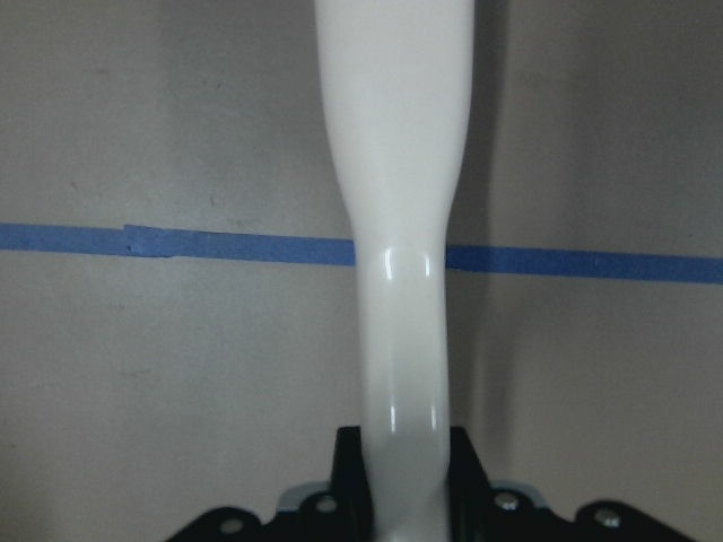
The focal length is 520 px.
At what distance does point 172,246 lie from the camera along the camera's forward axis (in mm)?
193

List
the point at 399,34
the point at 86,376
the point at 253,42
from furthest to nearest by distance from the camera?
the point at 86,376, the point at 253,42, the point at 399,34

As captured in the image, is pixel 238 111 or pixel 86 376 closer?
pixel 238 111

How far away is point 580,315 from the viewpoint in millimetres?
201

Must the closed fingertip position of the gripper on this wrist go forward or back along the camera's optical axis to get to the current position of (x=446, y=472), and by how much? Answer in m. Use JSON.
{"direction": "back", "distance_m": 0.026}

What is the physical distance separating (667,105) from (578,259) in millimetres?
61

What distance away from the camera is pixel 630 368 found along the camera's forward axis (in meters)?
0.207

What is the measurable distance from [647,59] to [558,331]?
0.101m

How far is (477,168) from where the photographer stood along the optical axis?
18.7cm

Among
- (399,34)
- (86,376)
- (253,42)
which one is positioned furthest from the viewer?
(86,376)

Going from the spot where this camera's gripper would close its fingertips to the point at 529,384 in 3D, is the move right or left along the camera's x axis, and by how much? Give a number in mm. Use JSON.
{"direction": "right", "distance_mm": 54}

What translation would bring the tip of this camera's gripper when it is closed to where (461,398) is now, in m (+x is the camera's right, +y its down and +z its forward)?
(0.027, -0.008, 0.048)

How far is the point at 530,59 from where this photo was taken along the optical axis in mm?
179

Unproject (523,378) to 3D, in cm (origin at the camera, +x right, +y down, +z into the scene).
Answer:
(6.3, 4.2, 20.7)

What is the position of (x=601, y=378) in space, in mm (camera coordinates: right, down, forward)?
(95, 42, 208)

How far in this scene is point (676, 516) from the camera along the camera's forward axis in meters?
0.224

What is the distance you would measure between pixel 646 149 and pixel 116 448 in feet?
0.766

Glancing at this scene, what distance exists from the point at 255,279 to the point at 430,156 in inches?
3.69

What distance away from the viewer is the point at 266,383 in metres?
0.207

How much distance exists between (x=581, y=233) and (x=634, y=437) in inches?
3.55

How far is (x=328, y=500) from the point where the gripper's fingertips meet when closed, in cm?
5.1

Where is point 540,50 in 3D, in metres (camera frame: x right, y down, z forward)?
(0.060, -0.076, 0.178)

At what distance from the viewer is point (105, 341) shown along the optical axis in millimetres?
202

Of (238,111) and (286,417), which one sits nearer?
(238,111)

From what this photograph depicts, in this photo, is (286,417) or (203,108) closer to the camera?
(203,108)

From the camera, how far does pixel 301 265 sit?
19.5cm

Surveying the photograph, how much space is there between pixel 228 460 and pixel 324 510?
11.7 cm
